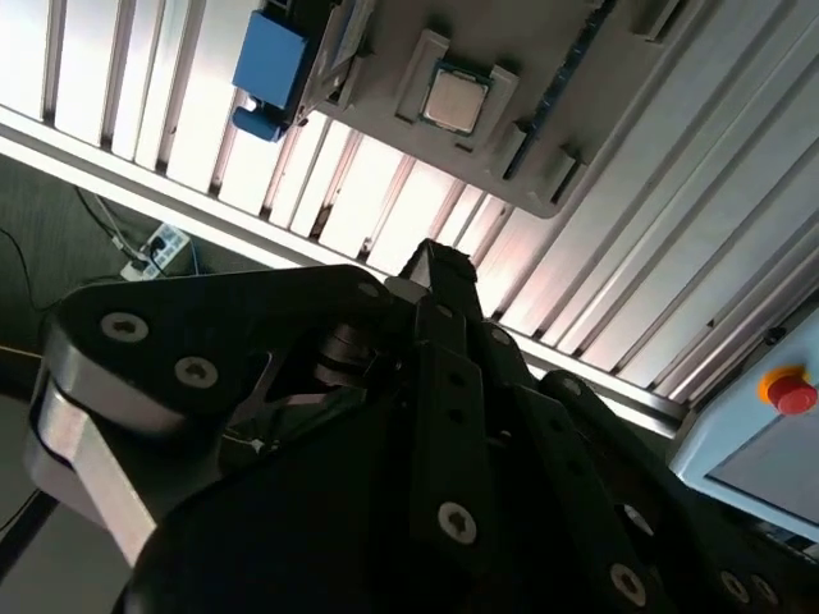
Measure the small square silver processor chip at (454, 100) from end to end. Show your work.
Actual span ~ 3.3 cm
Opposite edges: (445, 127), (464, 74)
Span in the image = sqrt((464 - 445)**2 + (127 - 74)**2) = 56 px
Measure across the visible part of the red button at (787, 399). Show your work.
Actual span ~ 2.8 cm
Opposite edges: (777, 410), (805, 382)
Span in the image = sqrt((805 - 777)**2 + (410 - 382)**2) = 40 px
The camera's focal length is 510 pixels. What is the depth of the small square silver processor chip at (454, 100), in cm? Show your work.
Depth = focal length * actual span / span in the image = 510 * 3.3 / 56 = 30.1 cm
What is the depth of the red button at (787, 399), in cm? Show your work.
Depth = focal length * actual span / span in the image = 510 * 2.8 / 40 = 35.7 cm
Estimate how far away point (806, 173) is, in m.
0.345
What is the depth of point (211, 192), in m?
0.379
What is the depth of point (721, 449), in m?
0.426
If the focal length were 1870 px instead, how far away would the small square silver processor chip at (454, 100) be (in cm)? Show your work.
Depth = focal length * actual span / span in the image = 1870 * 3.3 / 56 = 110.2 cm
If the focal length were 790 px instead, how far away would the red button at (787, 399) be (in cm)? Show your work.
Depth = focal length * actual span / span in the image = 790 * 2.8 / 40 = 55.3 cm
